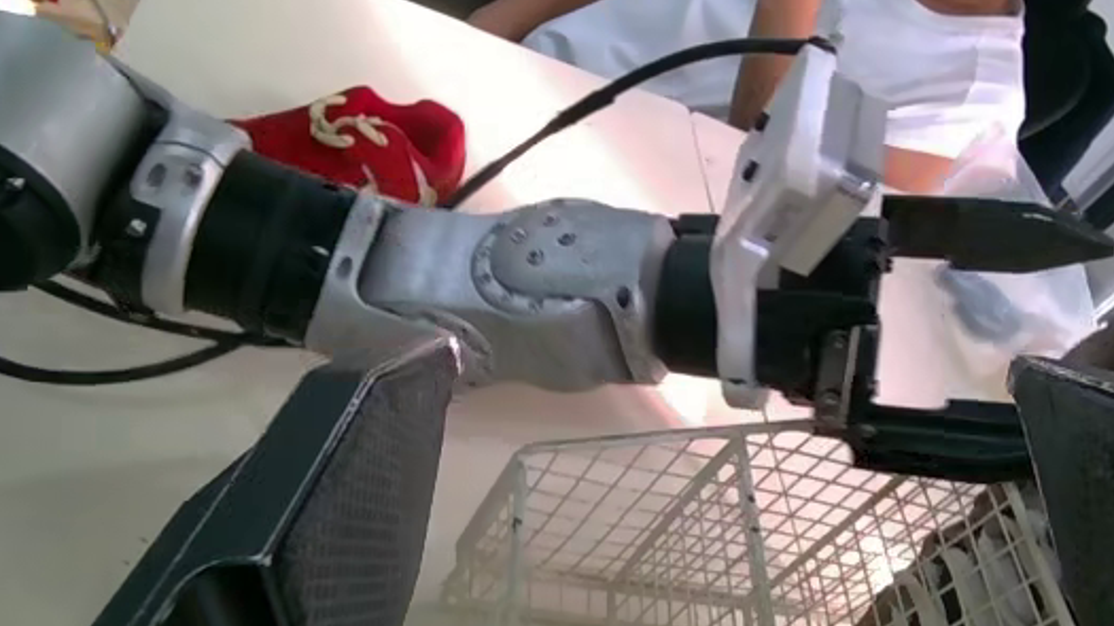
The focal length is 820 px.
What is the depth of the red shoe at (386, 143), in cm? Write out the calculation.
Physical size: about 9.5 cm
Edges: (276, 113), (462, 164)
Size in the image = sqrt((462 - 276)^2 + (164 - 113)^2) = 193 px
Depth = focal length * physical size / size in the image = 820 * 9.5 / 193 = 40.4 cm
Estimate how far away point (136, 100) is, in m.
0.247
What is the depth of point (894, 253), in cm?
28.1
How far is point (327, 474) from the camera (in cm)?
6.7
